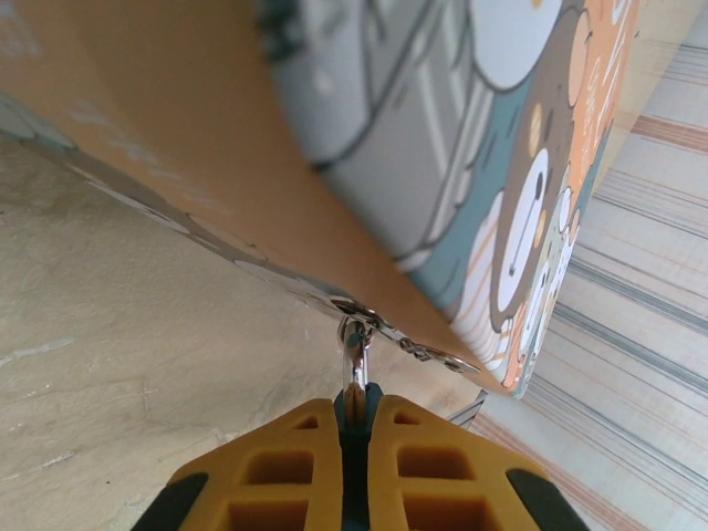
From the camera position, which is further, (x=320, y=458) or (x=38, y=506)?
(x=38, y=506)

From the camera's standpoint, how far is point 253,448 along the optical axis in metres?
0.071

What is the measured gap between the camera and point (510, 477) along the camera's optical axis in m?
0.061

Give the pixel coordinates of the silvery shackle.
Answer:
[354,345]

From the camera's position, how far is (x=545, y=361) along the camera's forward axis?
2.207 ft

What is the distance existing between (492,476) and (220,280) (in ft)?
0.388

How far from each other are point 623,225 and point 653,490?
14.69 inches

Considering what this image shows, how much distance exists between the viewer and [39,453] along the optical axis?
133mm

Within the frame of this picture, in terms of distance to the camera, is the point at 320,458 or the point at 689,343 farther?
the point at 689,343

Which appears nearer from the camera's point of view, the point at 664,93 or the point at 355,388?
the point at 355,388

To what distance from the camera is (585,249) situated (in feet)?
2.154

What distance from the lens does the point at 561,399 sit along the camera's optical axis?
657mm

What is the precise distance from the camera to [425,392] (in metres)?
0.428

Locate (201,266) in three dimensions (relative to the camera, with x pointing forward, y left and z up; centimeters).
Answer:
(14.6, 5.0, -0.1)

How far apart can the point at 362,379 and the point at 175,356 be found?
0.095m

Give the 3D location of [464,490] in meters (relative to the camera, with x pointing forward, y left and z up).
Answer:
(0.058, -0.016, -0.031)

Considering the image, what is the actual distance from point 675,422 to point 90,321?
0.721m

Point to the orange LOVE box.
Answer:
(221, 166)

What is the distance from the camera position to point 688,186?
1.953 ft
